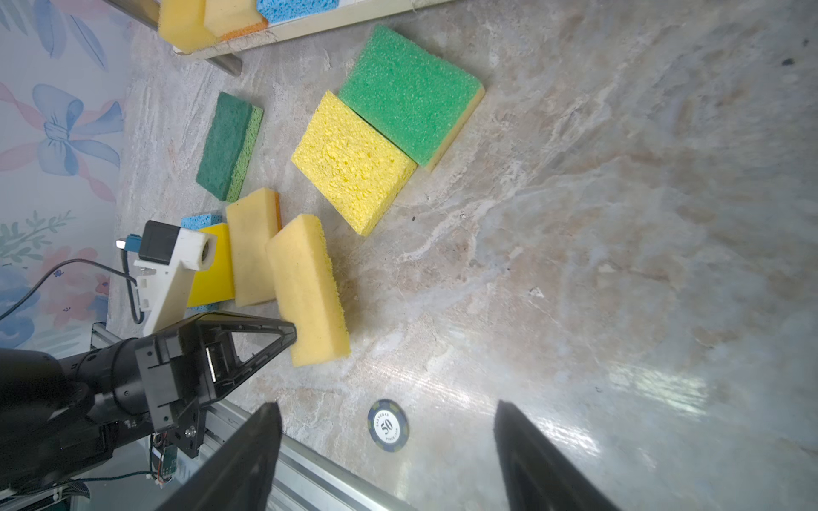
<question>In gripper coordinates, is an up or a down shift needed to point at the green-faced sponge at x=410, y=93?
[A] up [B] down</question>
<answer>[A] up</answer>
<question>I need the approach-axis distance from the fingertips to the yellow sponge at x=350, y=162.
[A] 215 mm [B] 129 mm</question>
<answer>[A] 215 mm</answer>
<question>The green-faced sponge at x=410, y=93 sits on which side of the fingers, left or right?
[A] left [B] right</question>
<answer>[B] right</answer>
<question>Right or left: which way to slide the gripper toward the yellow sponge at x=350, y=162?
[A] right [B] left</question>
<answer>[B] left</answer>
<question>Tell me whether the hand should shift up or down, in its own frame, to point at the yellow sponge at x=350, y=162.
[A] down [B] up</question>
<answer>[B] up</answer>
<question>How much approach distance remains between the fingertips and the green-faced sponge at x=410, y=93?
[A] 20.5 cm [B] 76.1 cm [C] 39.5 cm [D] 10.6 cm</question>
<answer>[A] 20.5 cm</answer>
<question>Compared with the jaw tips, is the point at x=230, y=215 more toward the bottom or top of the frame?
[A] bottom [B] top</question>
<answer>[B] top</answer>
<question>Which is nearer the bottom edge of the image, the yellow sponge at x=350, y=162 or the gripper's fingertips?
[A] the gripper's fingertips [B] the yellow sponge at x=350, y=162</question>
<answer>[A] the gripper's fingertips</answer>
